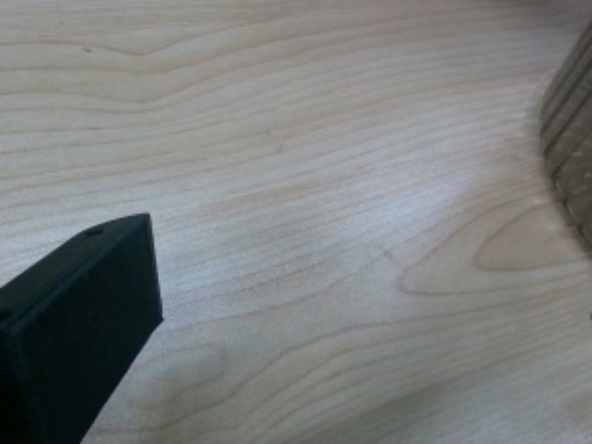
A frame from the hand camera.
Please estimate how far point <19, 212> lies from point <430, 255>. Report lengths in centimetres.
12.3 cm.
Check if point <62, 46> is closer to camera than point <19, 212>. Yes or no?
No.
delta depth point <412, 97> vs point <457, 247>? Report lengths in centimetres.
3.6 cm.
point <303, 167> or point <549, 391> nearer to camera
Point <549, 391>.
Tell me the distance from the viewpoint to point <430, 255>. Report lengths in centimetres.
14.1 cm.
